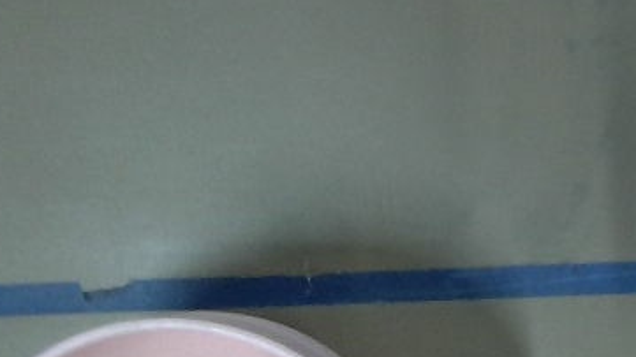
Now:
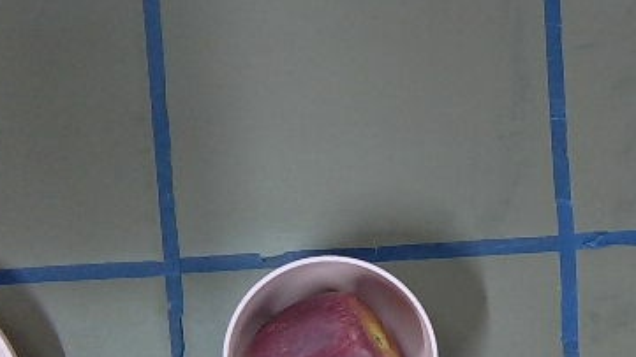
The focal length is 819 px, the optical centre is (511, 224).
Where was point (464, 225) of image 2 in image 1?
[490, 235]
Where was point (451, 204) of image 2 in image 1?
[465, 192]
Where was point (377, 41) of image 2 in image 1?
out of view
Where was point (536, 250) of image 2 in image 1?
out of view
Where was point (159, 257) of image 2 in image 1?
out of view
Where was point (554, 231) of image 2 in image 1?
out of view
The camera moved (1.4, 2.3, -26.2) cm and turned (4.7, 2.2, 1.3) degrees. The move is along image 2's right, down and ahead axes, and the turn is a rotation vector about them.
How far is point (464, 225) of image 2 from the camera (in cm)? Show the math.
Match in image 1: (490, 235)
Lens distortion: small
With the camera's turn undone = (490, 235) rotated by (-4.7, -2.2, -1.3) degrees = (459, 303)
Disparity in y = 303 − 225 = 78 px
Pixels from centre = 303 − 224 = 79 px
Depth = (focal length × move down − pixels from centre × move ahead) / disparity = (819 × 2.3 − 79 × (-26.2)) / 78 = (1883.7 − (-2069.8)) / 78 = 3953.5 / 78 = 50.7 cm
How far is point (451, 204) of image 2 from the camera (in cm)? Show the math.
Match in image 1: (465, 192)
Lens distortion: small
With the camera's turn undone = (465, 192) rotated by (-4.7, -2.2, -1.3) degrees = (433, 261)
Disparity in y = 261 − 204 = 57 px
Pixels from centre = 261 − 224 = 37 px
Depth = (focal length × move down − pixels from centre × move ahead) / disparity = (819 × 2.3 − 37 × (-26.2)) / 57 = (1883.7 − (-969.4)) / 57 = 2853.1 / 57 = 50.1 cm
